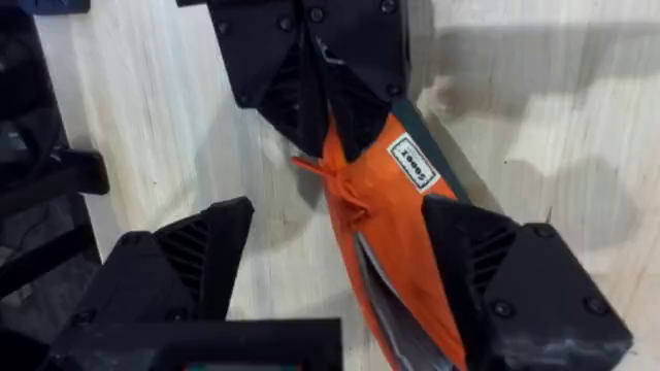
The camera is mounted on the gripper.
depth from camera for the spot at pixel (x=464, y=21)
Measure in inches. 9.7 inches.
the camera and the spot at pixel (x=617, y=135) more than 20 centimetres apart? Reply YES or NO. YES.
